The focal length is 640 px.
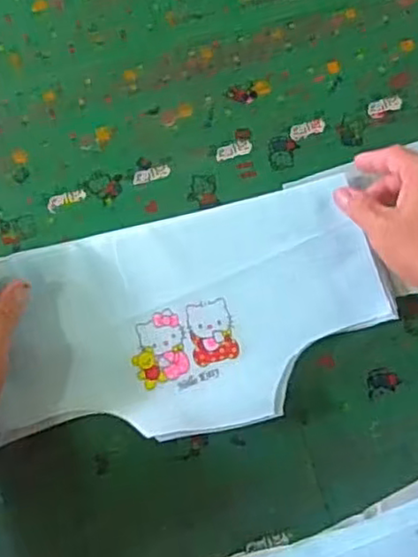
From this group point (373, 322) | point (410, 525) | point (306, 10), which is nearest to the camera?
point (410, 525)

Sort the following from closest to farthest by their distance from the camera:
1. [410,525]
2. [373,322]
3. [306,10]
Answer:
[410,525], [373,322], [306,10]

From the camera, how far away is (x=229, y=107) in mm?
572

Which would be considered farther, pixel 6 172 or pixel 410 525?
pixel 6 172

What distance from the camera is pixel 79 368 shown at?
1.699ft

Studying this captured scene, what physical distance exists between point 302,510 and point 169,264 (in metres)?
0.210

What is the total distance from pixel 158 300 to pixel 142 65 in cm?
22.3

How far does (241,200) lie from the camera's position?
22.01 inches

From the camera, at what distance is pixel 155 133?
56.6 centimetres

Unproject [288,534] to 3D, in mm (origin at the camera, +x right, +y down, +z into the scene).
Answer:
(58, 185, 509)

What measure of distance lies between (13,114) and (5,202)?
0.085m

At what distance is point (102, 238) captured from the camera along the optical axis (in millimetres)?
540

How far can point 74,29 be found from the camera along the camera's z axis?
23.08 inches

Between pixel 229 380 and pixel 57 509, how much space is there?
0.524 ft

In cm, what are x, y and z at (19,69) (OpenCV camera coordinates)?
(-17.8, -19.6, 57.8)

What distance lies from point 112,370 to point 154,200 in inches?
5.75

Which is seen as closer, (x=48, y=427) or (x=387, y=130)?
(x=48, y=427)

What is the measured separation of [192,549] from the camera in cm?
51.1

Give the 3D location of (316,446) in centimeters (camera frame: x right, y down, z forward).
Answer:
(8.2, 12.6, 51.7)

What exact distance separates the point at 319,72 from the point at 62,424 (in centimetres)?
37.9

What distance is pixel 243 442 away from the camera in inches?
20.52

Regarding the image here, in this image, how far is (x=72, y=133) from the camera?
0.564m
